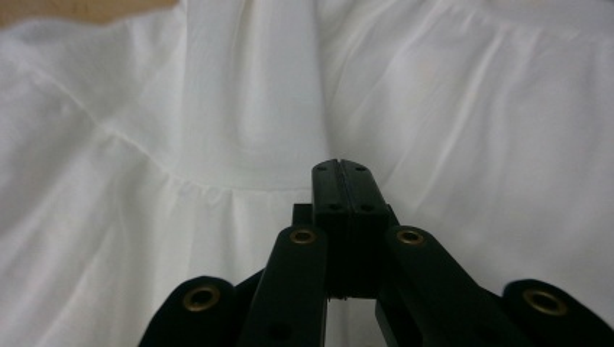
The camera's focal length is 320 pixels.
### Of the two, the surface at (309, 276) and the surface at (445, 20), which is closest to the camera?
The surface at (309, 276).

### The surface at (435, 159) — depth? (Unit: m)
0.180 metres.

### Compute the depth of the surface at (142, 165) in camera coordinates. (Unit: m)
0.212 metres.

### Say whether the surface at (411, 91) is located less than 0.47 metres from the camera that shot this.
Yes.

